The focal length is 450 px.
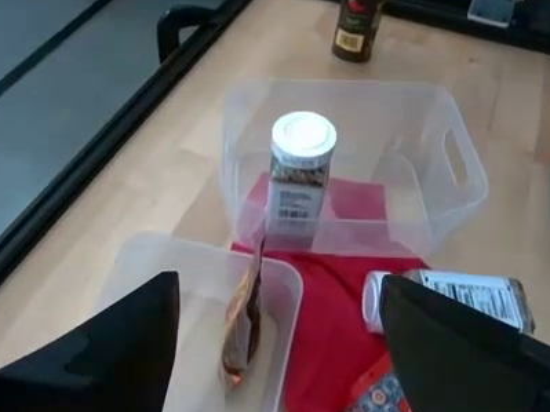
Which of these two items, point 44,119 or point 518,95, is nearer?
point 518,95

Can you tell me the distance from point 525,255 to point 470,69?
0.881ft

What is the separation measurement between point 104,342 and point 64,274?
0.328 m

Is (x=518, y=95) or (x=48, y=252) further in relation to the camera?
(x=518, y=95)

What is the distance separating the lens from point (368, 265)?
1.231 feet

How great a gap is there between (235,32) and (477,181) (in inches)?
15.03

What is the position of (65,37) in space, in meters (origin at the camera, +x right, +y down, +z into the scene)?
(-1.049, -0.842, 2.146)

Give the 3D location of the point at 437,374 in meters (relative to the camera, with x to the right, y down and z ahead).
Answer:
(0.029, 0.030, 0.083)

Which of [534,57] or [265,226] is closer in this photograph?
[265,226]

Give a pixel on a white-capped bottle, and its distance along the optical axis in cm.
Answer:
(301, 179), 32.0 cm

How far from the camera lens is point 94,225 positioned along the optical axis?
0.388m

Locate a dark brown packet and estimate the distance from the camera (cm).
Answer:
(243,327), 26.7 cm

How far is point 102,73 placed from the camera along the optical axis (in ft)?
6.495

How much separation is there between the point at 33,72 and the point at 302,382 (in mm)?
2146

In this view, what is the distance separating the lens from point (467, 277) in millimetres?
336

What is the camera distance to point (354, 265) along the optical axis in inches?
14.60

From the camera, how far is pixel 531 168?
1.557ft

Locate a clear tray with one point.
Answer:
[196, 276]

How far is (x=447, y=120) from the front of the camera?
15.79 inches

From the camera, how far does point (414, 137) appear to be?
456 mm
